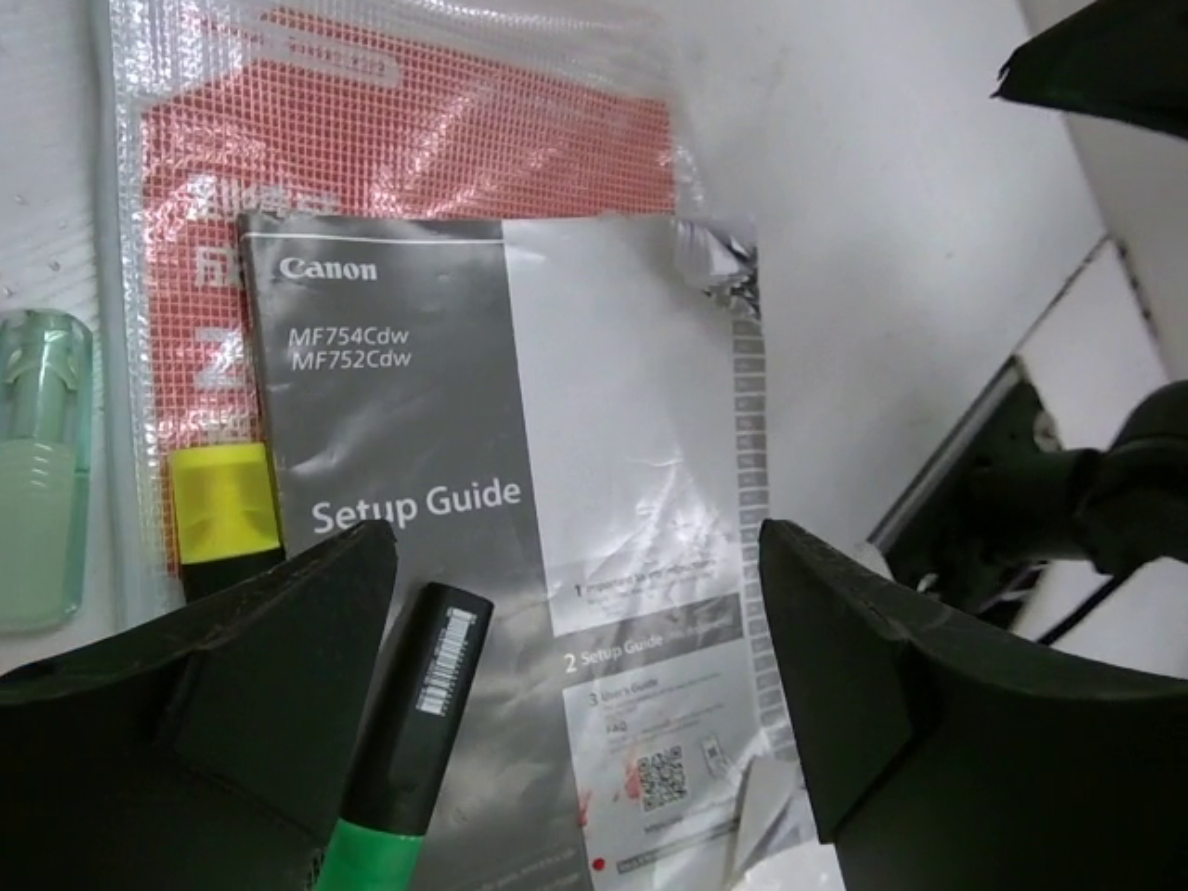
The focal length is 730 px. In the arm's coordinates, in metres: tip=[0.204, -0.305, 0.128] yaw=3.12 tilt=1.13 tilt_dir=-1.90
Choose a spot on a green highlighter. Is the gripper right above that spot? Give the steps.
Green highlighter: pixel (398, 774)
Spot straight below the gripper: (411, 548)
Gap right in the image: about -0.007 m
Gap up in the image: about -0.067 m
Image right, in the arm's axes = (cos(yaw), sin(yaw)) = (cos(3.12), sin(3.12)) = (-1.000, 0.022)
Image up, in the arm's axes = (-sin(yaw), cos(yaw)) = (-0.022, -1.000)
Move = gap right * image right + gap up * image up = -0.007 * (-1.000, 0.022) + (-0.067) * (-0.022, -1.000) = (0.008, 0.067) m
Target = tip + move = (0.204, -0.305) + (0.008, 0.067) = (0.212, -0.238) m
Length of the move = sqrt(0.008^2 + 0.067^2) = 0.067 m
Lined up (within 0.02 m)? 0.067 >= 0.02, so no
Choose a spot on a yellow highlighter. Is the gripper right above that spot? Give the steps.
Yellow highlighter: pixel (225, 502)
Spot straight below the gripper: (411, 548)
Gap right in the image: about -0.056 m
Gap up in the image: about 0.012 m
Image right, in the arm's axes = (cos(yaw), sin(yaw)) = (cos(3.12), sin(3.12)) = (-1.000, 0.022)
Image up, in the arm's axes = (-sin(yaw), cos(yaw)) = (-0.022, -1.000)
Move = gap right * image right + gap up * image up = -0.056 * (-1.000, 0.022) + 0.012 * (-0.022, -1.000) = (0.056, -0.013) m
Target = tip + move = (0.204, -0.305) + (0.056, -0.013) = (0.260, -0.318) m
Length of the move = sqrt(0.056^2 + (-0.013)^2) = 0.057 m
Lined up (within 0.02 m)? 0.057 >= 0.02, so no
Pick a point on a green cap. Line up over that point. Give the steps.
Green cap: pixel (364, 858)
Spot straight below the gripper: (411, 548)
Gap right in the image: about -0.015 m
Gap up in the image: about -0.088 m
Image right, in the arm's axes = (cos(yaw), sin(yaw)) = (cos(3.12), sin(3.12)) = (-1.000, 0.022)
Image up, in the arm's axes = (-sin(yaw), cos(yaw)) = (-0.022, -1.000)
Move = gap right * image right + gap up * image up = -0.015 * (-1.000, 0.022) + (-0.088) * (-0.022, -1.000) = (0.017, 0.088) m
Target = tip + move = (0.204, -0.305) + (0.017, 0.088) = (0.221, -0.217) m
Length of the move = sqrt(0.017^2 + 0.088^2) = 0.090 m
Already lined up (within 0.02 m)? 0.090 >= 0.02, so no
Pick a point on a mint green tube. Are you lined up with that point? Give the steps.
Mint green tube: pixel (43, 344)
Spot straight below the gripper: (411, 548)
Gap right in the image: about -0.102 m
Gap up in the image: about 0.054 m
Image right, in the arm's axes = (cos(yaw), sin(yaw)) = (cos(3.12), sin(3.12)) = (-1.000, 0.022)
Image up, in the arm's axes = (-sin(yaw), cos(yaw)) = (-0.022, -1.000)
Move = gap right * image right + gap up * image up = -0.102 * (-1.000, 0.022) + 0.054 * (-0.022, -1.000) = (0.101, -0.056) m
Target = tip + move = (0.204, -0.305) + (0.101, -0.056) = (0.305, -0.361) m
Length of the move = sqrt(0.101^2 + (-0.056)^2) = 0.115 m
Lined up (within 0.02 m)? 0.115 >= 0.02, so no
